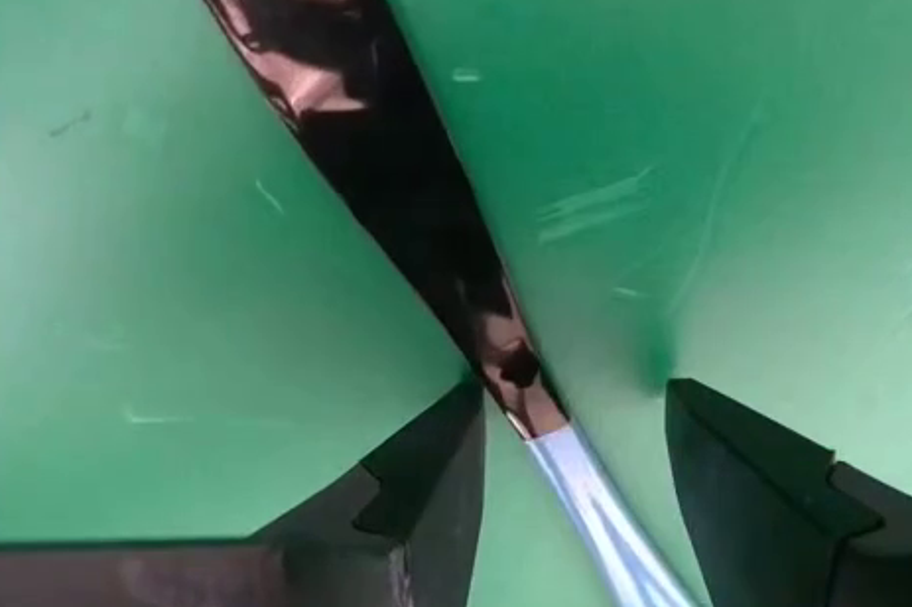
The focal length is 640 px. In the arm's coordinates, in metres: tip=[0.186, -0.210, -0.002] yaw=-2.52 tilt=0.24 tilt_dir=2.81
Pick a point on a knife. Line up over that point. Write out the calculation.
Knife: pixel (469, 316)
Spot straight below the gripper: (569, 398)
Error right in the image: about -0.017 m
Error up in the image: about 0.018 m
Image right, in the arm's axes = (cos(yaw), sin(yaw)) = (cos(-2.52), sin(-2.52)) = (-0.813, -0.582)
Image up, in the arm's axes = (-sin(yaw), cos(yaw)) = (0.582, -0.813)
Move = error right * image right + error up * image up = -0.017 * (-0.813, -0.582) + 0.018 * (0.582, -0.813) = (0.024, -0.005) m
Goal = tip + move = (0.186, -0.210) + (0.024, -0.005) = (0.210, -0.215) m
Distance to move = sqrt(0.024^2 + (-0.005)^2) = 0.025 m
Already lined up (within 0.02 m)? 0.025 >= 0.02, so no
